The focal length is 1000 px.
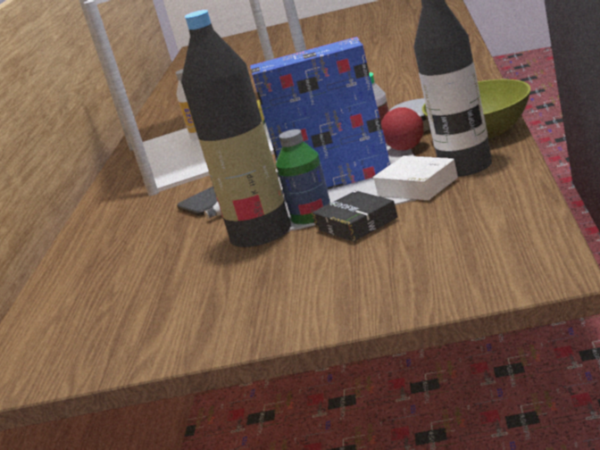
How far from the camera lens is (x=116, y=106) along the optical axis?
1.897m

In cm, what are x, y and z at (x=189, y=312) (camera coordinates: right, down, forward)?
(-13.4, 10.6, 122.2)

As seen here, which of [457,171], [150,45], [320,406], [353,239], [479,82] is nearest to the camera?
[353,239]

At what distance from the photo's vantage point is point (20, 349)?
124.7cm

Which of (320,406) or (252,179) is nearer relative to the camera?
(252,179)

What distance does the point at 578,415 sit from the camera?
188.6cm

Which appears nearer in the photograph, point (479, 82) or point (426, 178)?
point (426, 178)

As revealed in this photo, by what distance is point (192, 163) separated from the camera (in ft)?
5.692

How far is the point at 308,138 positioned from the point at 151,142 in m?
0.567

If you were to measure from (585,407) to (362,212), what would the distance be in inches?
33.48

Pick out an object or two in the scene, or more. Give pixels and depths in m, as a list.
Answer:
- ball [402, 129]: 1.501 m
- box [326, 109]: 1.426 m
- bottle [301, 178]: 1.346 m

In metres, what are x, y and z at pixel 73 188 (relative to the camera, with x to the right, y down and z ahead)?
(-0.411, -0.066, 1.830)

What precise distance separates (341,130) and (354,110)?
0.035 meters

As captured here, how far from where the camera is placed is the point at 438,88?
1.351 metres

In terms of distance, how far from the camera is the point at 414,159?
1412mm

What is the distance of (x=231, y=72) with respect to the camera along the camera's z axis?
1.266 m

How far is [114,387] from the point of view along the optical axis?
1.099 metres

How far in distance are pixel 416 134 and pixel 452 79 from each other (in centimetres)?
18.0
